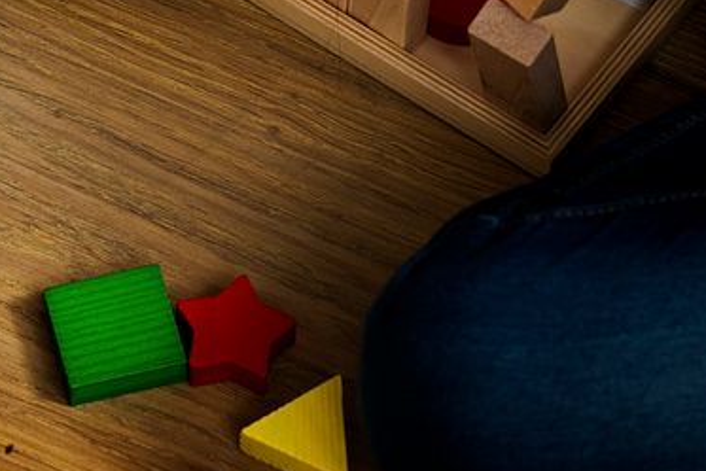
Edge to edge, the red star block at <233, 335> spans 3.5 cm.
